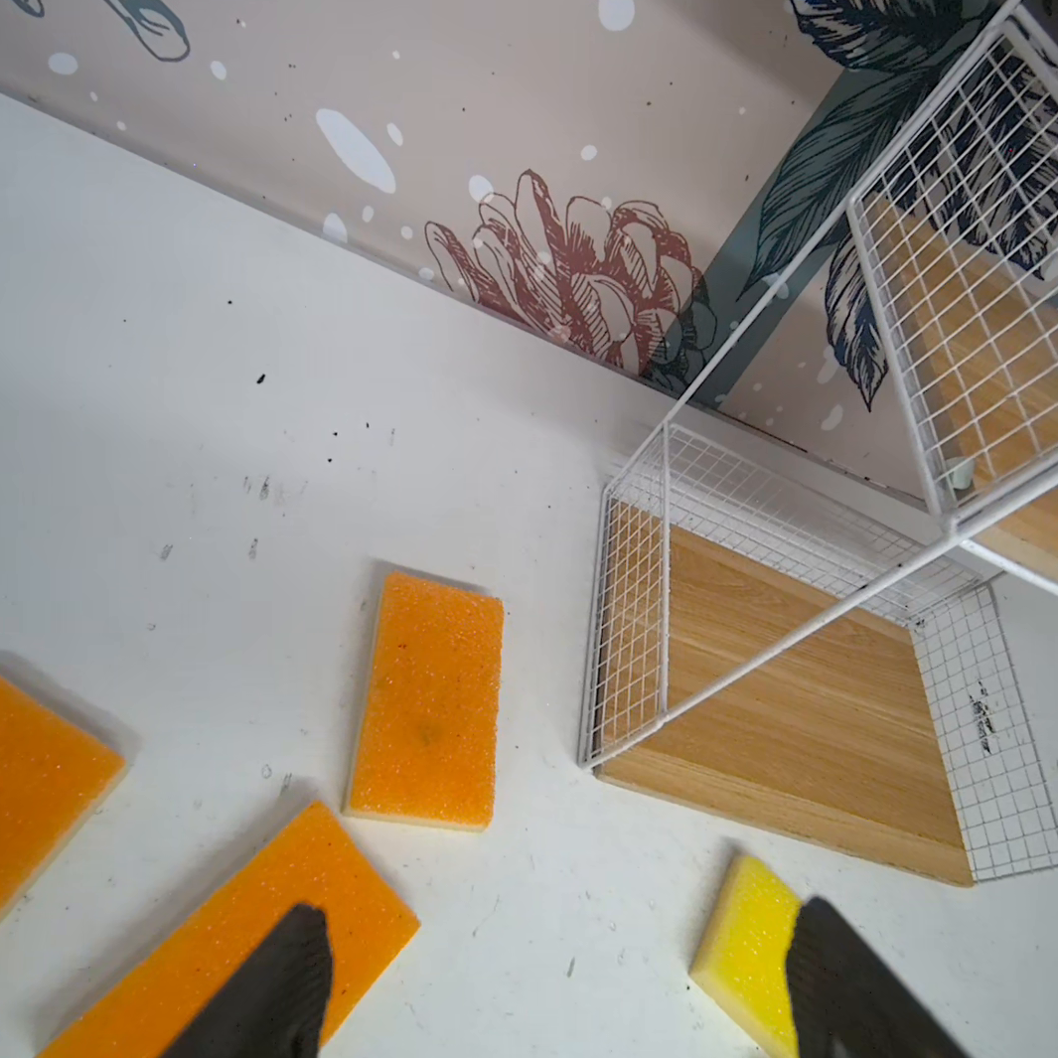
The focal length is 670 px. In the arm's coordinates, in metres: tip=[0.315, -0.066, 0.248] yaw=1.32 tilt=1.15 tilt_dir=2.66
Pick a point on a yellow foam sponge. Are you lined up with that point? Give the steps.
Yellow foam sponge: pixel (746, 947)
Going straight down, the gripper lands at: (282, 1024)
Error right in the picture ≈ 0.221 m
Error up in the picture ≈ 0.031 m
Picture right, in the arm's axes = (cos(yaw), sin(yaw)) = (cos(1.32), sin(1.32)) = (0.248, 0.969)
Picture up, in the arm's axes = (-sin(yaw), cos(yaw)) = (-0.969, 0.248)
Move = error right · picture right + error up · picture up = 0.221 · (0.248, 0.969) + 0.031 · (-0.969, 0.248) = (0.025, 0.222) m
Target = tip + move = (0.315, -0.066) + (0.025, 0.222) = (0.340, 0.156) m
Distance to move = √(0.025² + 0.222²) = 0.223 m
Lined up (within 0.02 m)? 0.223 ≥ 0.02, so no
